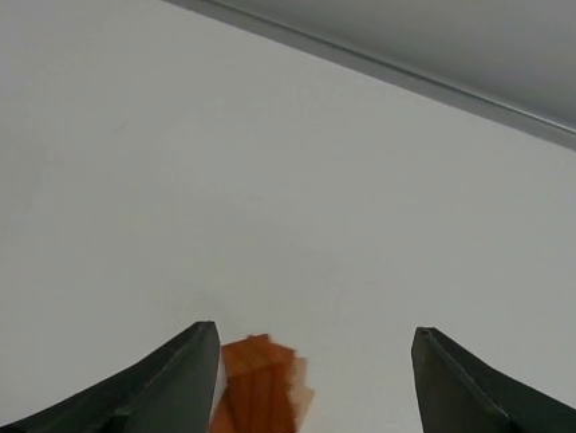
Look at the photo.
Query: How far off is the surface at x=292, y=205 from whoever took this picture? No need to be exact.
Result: 44 cm.
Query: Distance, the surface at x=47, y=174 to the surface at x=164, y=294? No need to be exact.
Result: 16 cm.
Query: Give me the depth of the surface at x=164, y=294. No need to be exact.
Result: 39 cm.
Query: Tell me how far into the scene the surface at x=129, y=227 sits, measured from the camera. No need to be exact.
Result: 43 cm.
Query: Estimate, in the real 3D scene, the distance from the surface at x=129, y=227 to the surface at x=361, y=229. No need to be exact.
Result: 19 cm.
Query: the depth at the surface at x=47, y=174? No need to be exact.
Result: 46 cm.
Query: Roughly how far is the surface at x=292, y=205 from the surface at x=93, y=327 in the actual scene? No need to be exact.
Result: 18 cm.
